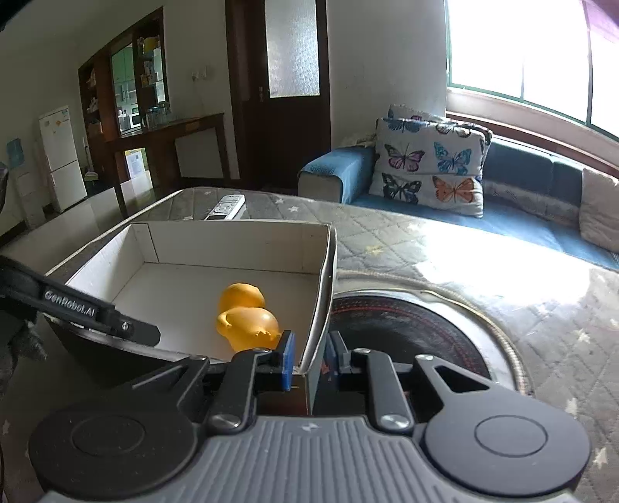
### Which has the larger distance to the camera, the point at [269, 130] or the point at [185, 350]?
The point at [269, 130].

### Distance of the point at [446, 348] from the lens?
10.1 in.

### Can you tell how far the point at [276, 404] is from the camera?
6.4 in.

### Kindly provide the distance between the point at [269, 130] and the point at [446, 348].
94.1 in.

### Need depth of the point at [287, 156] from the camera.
90.2 in.

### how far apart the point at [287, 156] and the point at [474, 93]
65.6 in.

